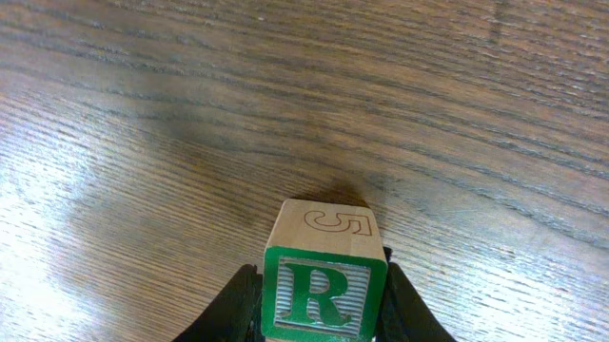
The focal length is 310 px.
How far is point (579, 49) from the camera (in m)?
0.08
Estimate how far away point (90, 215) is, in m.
0.12
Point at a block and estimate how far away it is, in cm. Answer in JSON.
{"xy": [324, 266], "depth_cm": 7.7}
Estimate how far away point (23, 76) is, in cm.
10.7
